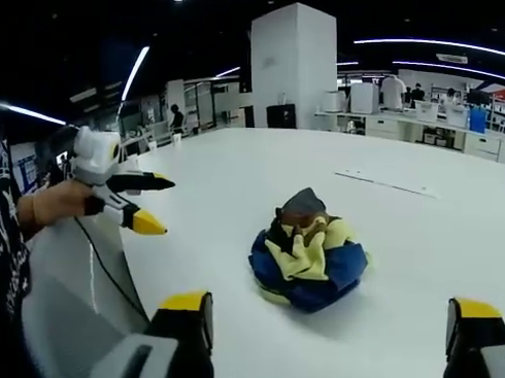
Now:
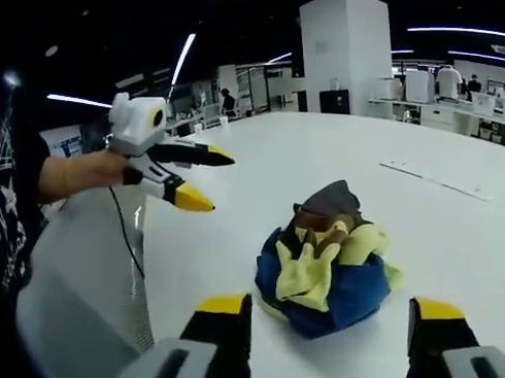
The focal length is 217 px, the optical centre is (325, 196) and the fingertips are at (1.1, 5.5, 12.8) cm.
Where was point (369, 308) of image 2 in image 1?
[352, 279]
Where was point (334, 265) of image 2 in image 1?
[323, 248]
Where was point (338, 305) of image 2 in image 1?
[334, 274]
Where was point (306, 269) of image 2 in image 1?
[304, 252]
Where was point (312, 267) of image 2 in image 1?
[307, 250]
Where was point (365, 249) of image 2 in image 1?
[341, 237]
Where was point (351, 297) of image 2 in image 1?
[343, 267]
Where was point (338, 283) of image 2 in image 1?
[330, 260]
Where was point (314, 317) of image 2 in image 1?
[316, 289]
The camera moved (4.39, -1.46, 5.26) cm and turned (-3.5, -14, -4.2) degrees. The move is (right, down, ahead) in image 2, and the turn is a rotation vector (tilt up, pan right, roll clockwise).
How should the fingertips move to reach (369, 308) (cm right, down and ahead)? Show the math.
Match in image 1: (352, 279)
Lens distortion: too large to triangulate
Depth by eye ≈ 15.4 cm
Right of the camera ≈ 3.5 cm
Down from the camera ≈ 8.9 cm
From the fingertips = (right, down, depth) - fingertips = (3.5, 8.9, 15.4) - (1.1, 5.5, 12.8) = (2.4, 3.4, 2.6) cm
Between the fingers? no
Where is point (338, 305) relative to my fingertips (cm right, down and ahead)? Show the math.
Match in image 1: (334, 274)
Lens distortion: noticeable, but triangulation still works here
With the camera's turn undone = (334, 274) rotated by (3.5, 14, 4.2) degrees = (382, 264)
Disparity in x = 382 - 338 = 44 px
Pixels from centre = 382 - 325 = 57 px
Depth = (focal length × move right - pixels from centre × move ahead) / disparity = (217 × 4.39 - 57 × 5.26) / 44 = (952.63 - 299.82) / 44 = 652.81 / 44 = 14.8 cm
Right of the camera ≈ 1.0 cm
Down from the camera ≈ 8.1 cm
From the fingertips = (right, down, depth) - fingertips = (1.0, 8.1, 14.8) - (1.1, 5.5, 12.8) = (-0.1, 2.6, 2.0) cm
Between the fingers? no
